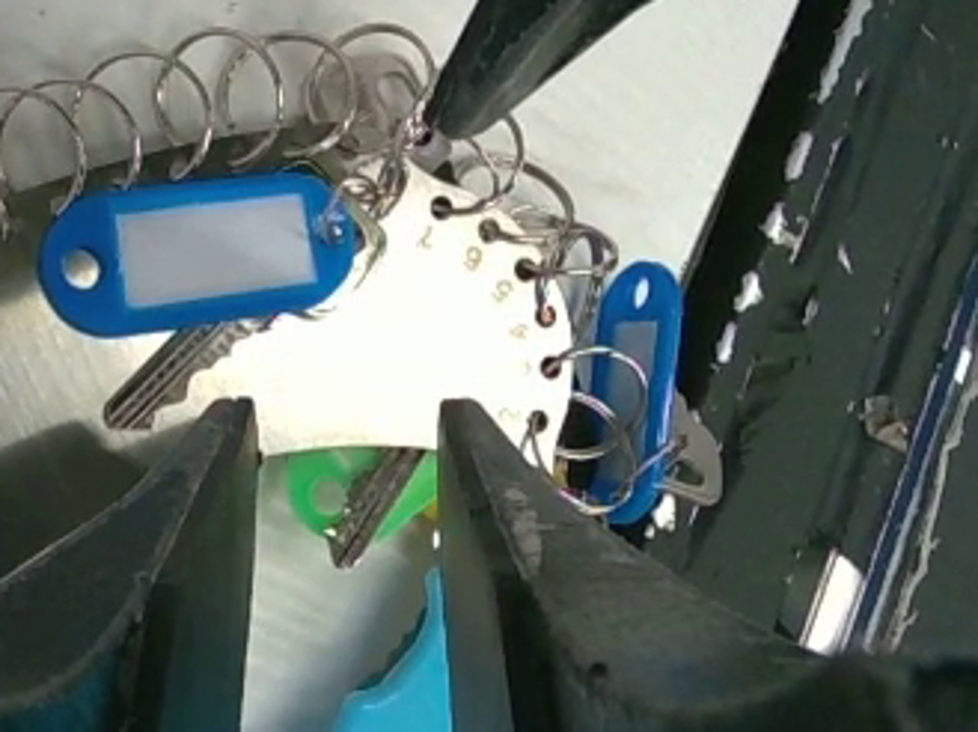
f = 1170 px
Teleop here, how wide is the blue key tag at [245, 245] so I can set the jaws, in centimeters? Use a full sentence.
The blue key tag at [245, 245] has a width of 2.2 centimeters.

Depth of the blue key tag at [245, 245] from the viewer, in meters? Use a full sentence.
From the lens, the blue key tag at [245, 245] is about 0.181 meters away.

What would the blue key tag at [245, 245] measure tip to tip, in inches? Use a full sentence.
Judging from the image, the blue key tag at [245, 245] is about 2.0 inches long.

